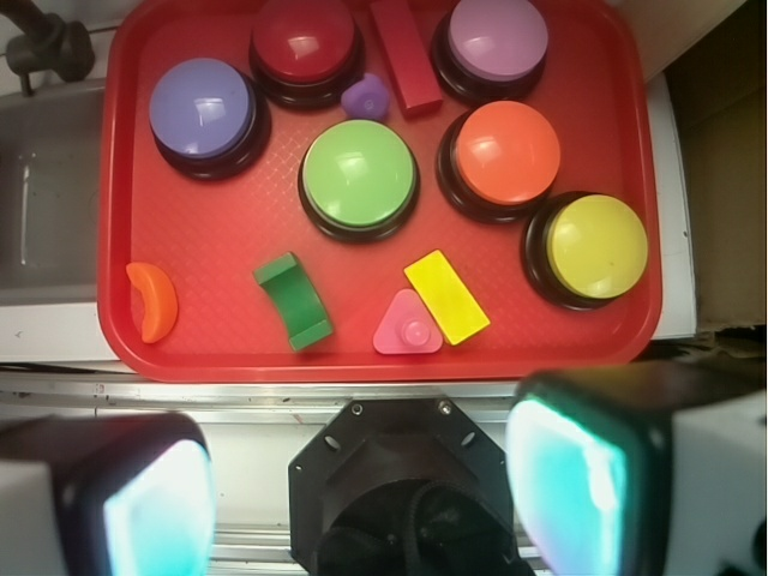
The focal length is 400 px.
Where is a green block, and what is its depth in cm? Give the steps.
Pixel: (294, 301)
Edges: (273, 261), (316, 342)
Apparent size = √((316 - 273)² + (342 - 261)²) = 92 px
Actual size ≈ 5.9 cm
Distance from the camera = focal length × actual size / apparent size = 400 × 5.9 / 92 = 25.7 cm
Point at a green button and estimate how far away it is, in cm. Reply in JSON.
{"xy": [358, 174], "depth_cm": 25.4}
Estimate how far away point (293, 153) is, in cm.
28.7
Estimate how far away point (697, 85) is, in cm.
28.8
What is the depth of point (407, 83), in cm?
28.1
